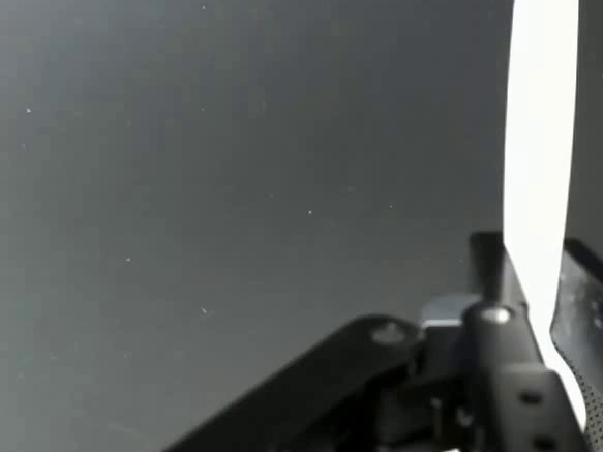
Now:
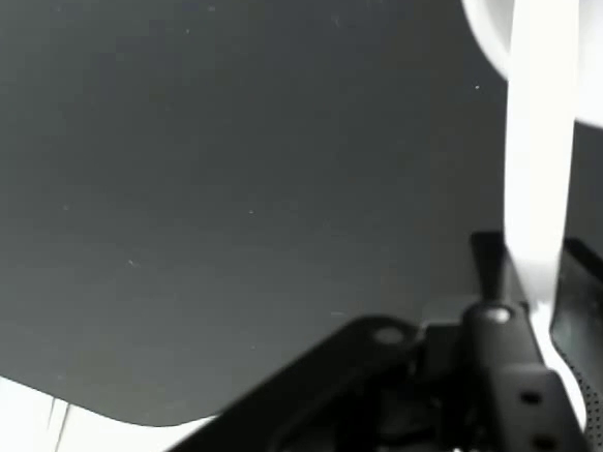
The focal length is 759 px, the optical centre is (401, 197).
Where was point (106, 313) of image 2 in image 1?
[193, 383]
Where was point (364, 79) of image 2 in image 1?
[388, 13]
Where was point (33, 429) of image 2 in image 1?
out of view
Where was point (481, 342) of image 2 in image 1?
on the gripper
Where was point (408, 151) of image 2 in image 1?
[451, 89]
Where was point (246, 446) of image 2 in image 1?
on the gripper
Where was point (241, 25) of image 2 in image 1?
out of view
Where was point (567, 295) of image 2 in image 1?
on the gripper
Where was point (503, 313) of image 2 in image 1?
on the gripper
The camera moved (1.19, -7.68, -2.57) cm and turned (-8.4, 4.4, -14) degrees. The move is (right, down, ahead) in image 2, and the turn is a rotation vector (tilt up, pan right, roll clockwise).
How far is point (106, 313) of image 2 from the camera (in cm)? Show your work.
Match in image 1: (193, 383)
Lens distortion: small
Corrected for the turn = (193, 383) rotated by (8.4, -4.4, 14) degrees = (108, 210)
Disparity in y = 210 − 313 = -103 px
Pixels from centre = 210 − 197 = 13 px
Depth = (focal length × move down − pixels from centre × move ahead) / disparity = (759 × (-7.68) − 13 × (-2.57)) / (-103) = (-5829.12 − (-33.41)) / (-103) = -5795.71 / (-103) = 56.3 cm
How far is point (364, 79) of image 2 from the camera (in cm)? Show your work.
Match in image 1: (388, 13)
Lens distortion: small
Corrected for the turn = (388, 13) rotated by (8.4, -4.4, 14) degrees = (389, -114)
Disparity in y = -114 − 79 = -193 px
Pixels from centre = -114 − 197 = -311 px
Depth = (focal length × move down − pixels from centre × move ahead) / disparity = (759 × (-7.68) − (-311) × (-2.57)) / (-193) = (-5829.12 − 799.27) / (-193) = -6628.39 / (-193) = 34.3 cm
